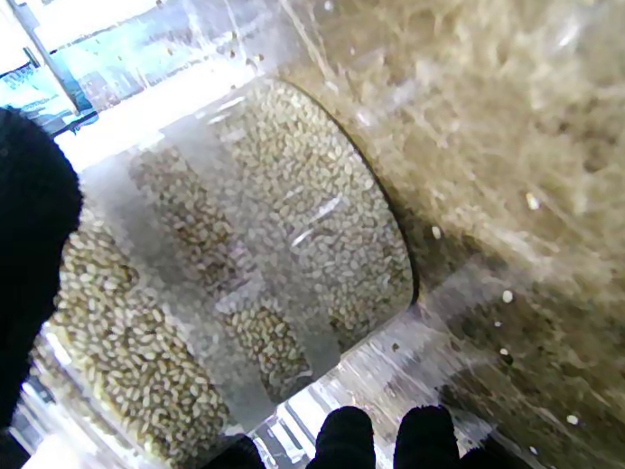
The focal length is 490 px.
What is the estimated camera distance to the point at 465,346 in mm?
125

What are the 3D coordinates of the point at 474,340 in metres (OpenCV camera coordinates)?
(0.039, 0.026, 0.119)

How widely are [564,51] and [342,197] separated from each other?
0.056 meters

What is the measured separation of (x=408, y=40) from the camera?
8.3 cm

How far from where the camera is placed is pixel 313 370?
0.118 meters

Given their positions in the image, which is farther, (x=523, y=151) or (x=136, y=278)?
(x=136, y=278)

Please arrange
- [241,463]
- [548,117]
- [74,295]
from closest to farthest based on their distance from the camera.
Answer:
[548,117], [74,295], [241,463]

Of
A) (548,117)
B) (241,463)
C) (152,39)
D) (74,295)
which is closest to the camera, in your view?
(548,117)

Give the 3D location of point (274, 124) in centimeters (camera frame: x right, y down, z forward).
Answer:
(-0.9, -2.5, 11.3)

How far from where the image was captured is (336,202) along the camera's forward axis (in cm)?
11.0

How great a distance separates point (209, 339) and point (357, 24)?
67mm

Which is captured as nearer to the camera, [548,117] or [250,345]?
[548,117]

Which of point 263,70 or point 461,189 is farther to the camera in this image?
point 263,70

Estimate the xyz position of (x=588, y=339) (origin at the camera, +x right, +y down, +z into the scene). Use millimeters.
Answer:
(47, 18, 86)

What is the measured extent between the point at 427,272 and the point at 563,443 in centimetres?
4.9

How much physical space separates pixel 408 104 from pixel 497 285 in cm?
3.9

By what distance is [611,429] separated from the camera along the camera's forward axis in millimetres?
94

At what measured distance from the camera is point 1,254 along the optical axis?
0.199 ft

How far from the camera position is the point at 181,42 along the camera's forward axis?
6.78 inches

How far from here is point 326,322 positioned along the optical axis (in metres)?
0.113

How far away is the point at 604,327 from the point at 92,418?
3.75 inches

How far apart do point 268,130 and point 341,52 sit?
23 mm

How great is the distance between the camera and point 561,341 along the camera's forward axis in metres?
0.092
